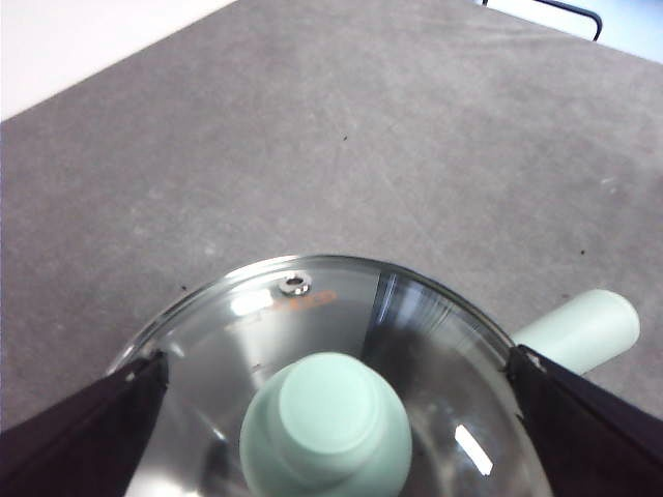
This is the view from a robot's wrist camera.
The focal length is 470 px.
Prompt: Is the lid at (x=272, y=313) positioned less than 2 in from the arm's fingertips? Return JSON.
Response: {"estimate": false}

